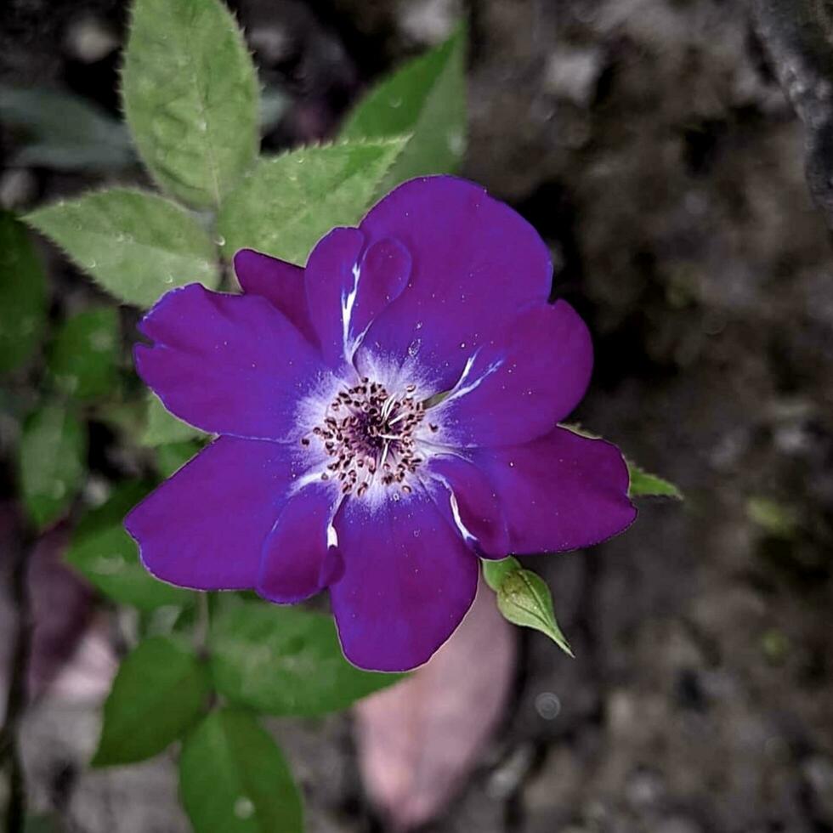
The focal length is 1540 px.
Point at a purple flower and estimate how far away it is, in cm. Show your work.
Position in the image: (380, 423)
Edge pixels: (142, 555), (575, 313)
Apparent size = sqrt((575 - 142)^2 + (555 - 313)^2) = 496 px
Real size: about 6.9 cm
Distance from the camera = focal length * real size / apparent size = 1540 * 6.9 / 496 = 21.4 cm
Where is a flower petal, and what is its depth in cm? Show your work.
Position in the image: (455, 271)
Edge pixels: (438, 388), (468, 183)
Apparent size = sqrt((468 - 438)^2 + (388 - 183)^2) = 207 px
Real size: about 2.9 cm
Distance from the camera = focal length * real size / apparent size = 1540 * 2.9 / 207 = 21.6 cm
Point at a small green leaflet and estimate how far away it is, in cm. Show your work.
Position in the image: (286, 660)
Edge pixels: (211, 638), (396, 681)
Apparent size = sqrt((396 - 211)^2 + (681 - 638)^2) = 190 px
Real size: about 3.1 cm
Distance from the camera = focal length * real size / apparent size = 1540 * 3.1 / 190 = 25.1 cm
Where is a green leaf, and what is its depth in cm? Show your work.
Position in the image: (130, 242)
Edge pixels: (28, 215), (218, 271)
Apparent size = sqrt((218 - 28)^2 + (271 - 215)^2) = 198 px
Real size: about 2.9 cm
Distance from the camera = focal length * real size / apparent size = 1540 * 2.9 / 198 = 22.6 cm
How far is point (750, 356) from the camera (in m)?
0.31
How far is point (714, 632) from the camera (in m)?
0.33
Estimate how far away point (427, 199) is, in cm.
20.9
